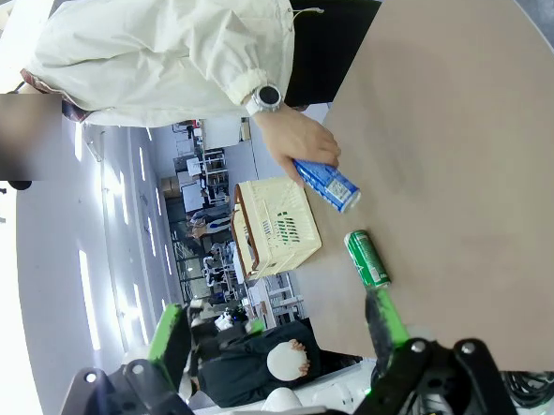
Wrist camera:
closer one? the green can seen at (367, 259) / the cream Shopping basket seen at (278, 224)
green can
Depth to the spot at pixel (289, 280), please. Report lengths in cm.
404.5
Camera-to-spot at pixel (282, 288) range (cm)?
406.5
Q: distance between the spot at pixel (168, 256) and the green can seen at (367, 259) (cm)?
451.8
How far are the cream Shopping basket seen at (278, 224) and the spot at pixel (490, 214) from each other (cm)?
67.1
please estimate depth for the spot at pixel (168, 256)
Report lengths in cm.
477.4
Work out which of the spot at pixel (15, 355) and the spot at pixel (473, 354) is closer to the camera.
spot at pixel (473, 354)
